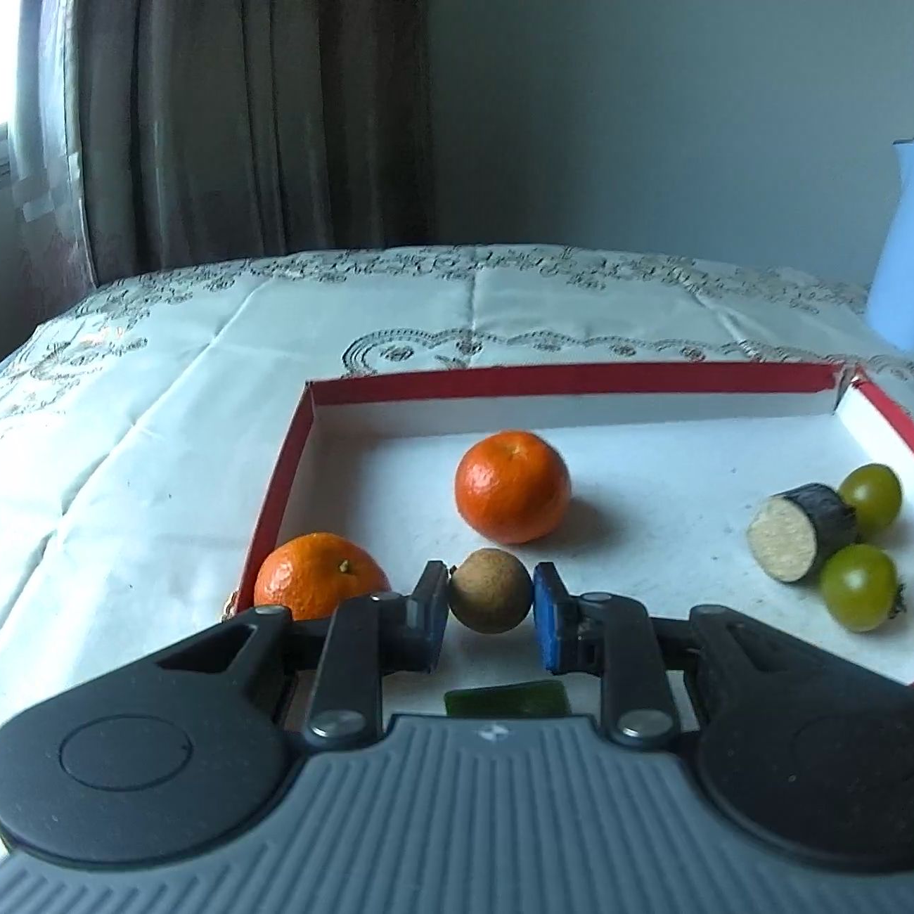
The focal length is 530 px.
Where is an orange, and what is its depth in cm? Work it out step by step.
Location: (513, 480)
Endpoints: (454, 487), (570, 487)
Span in the image = 570 - 454 = 116 px
Physical span ≈ 4.3 cm
Depth = focal length * physical span / span in the image = 530 * 4.3 / 116 = 19.6 cm
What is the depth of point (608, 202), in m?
1.053
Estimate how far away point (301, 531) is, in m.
0.203
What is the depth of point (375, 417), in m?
0.252
